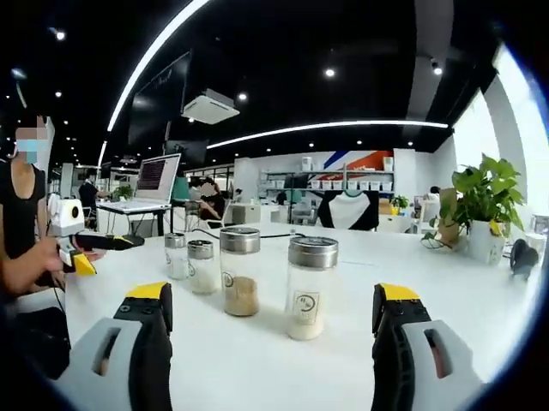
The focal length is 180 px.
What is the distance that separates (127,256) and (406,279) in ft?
2.250

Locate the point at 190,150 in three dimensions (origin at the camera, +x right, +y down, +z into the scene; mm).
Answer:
(-936, -631, 1863)

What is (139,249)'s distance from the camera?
42.6 cm

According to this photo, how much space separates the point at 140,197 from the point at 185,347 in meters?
0.890

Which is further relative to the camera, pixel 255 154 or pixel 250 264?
pixel 255 154

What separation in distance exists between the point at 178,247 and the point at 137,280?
0.117 metres

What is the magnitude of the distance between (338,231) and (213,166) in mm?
5561

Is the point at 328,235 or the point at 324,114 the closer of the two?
the point at 328,235

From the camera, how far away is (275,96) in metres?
3.133

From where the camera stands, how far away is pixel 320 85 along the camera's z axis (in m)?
2.633

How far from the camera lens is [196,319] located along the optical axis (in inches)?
7.57

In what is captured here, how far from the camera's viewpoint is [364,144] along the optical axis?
468.7cm

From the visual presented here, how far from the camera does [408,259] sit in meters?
0.426

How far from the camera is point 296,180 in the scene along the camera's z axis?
4013 millimetres

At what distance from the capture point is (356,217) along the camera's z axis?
1.057 meters

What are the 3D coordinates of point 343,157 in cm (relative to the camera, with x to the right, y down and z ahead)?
(212.7, -142.5, 503.8)

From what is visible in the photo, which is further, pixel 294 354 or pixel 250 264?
pixel 250 264

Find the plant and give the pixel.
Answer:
(480, 205)
